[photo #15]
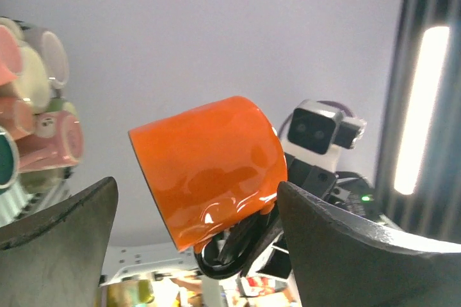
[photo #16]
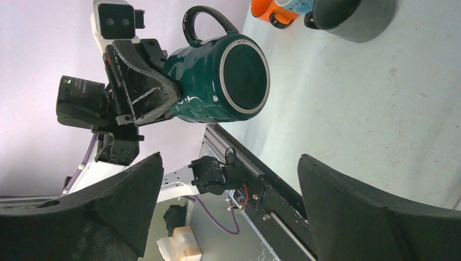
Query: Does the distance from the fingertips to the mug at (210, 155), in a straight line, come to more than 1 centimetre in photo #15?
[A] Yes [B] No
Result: [A]
